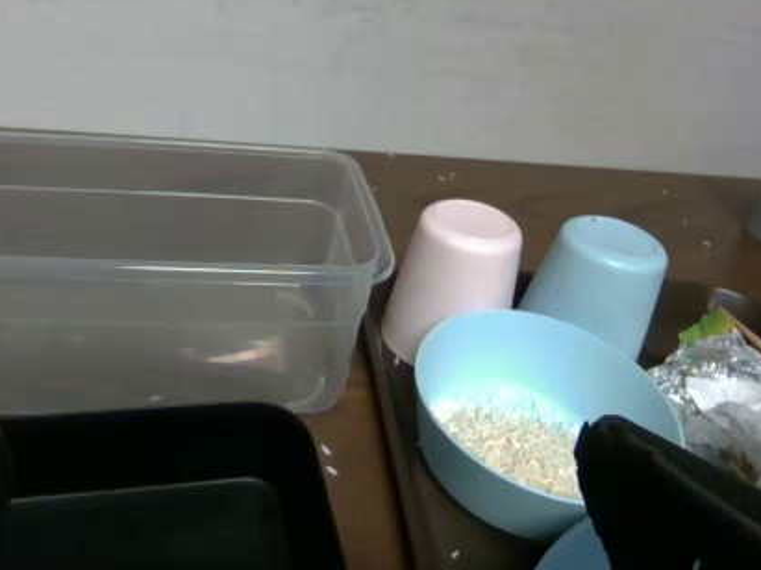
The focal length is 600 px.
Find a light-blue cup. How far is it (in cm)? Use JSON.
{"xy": [595, 285], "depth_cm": 32.1}
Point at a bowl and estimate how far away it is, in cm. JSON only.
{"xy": [517, 356], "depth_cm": 32.6}
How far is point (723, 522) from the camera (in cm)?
6.5
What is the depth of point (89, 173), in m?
0.343
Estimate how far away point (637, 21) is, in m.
0.563
